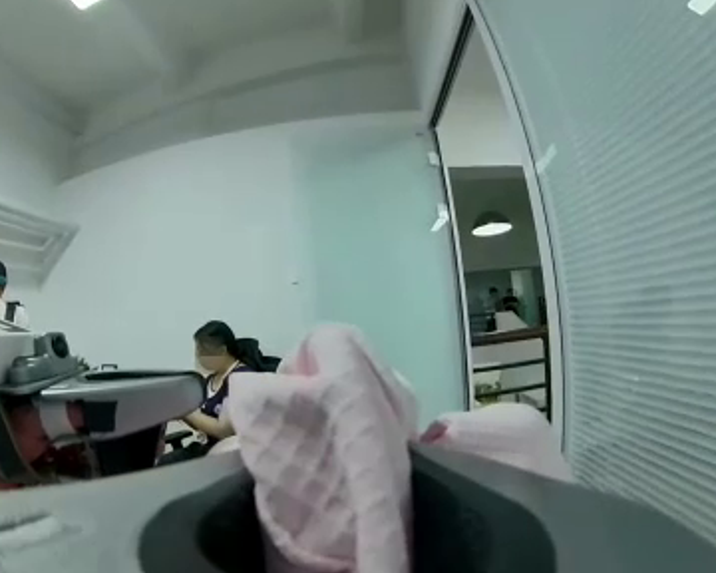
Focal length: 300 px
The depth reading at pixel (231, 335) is 1.53 metres.
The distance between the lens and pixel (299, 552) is 0.07 metres.
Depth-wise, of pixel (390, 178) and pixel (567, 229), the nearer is pixel (567, 229).
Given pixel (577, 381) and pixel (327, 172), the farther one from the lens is pixel (327, 172).
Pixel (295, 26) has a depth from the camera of 2.04 metres.
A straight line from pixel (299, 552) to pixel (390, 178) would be 1.91 metres long.
